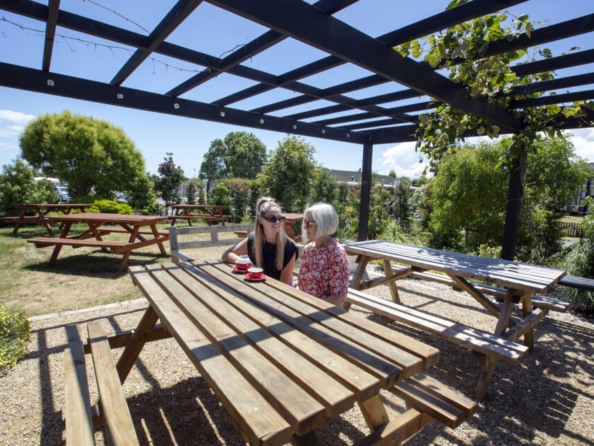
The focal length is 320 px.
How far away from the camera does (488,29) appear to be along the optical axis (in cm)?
252

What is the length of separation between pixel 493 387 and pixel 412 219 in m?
11.5

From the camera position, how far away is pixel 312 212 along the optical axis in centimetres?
231

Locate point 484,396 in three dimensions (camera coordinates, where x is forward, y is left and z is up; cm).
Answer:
(245, -138, -128)

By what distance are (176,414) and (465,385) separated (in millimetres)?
2183

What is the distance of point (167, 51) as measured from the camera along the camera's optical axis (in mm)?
2744

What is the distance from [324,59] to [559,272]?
9.45ft

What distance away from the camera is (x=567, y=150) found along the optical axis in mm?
7144

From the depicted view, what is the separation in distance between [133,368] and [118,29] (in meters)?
2.75

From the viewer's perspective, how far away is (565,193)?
7.26m

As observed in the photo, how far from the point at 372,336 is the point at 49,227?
1002 centimetres

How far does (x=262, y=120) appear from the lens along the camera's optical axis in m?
4.75

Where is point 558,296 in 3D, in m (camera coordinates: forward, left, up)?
(4.78, -3.72, -1.05)

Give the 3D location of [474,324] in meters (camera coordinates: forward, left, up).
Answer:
(3.82, -2.05, -1.17)

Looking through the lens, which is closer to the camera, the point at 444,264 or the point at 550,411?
the point at 550,411

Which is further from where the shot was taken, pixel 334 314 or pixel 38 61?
pixel 38 61

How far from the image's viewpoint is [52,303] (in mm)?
3925

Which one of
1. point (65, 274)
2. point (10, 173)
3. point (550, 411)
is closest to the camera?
point (550, 411)

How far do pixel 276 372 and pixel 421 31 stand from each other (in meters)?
2.28

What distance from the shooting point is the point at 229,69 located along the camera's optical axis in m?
3.00

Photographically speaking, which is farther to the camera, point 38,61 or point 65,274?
point 65,274

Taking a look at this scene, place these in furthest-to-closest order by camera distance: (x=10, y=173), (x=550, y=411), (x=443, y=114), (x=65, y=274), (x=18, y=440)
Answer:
(x=10, y=173) → (x=65, y=274) → (x=443, y=114) → (x=550, y=411) → (x=18, y=440)

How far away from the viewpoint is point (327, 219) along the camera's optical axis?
2.28 m
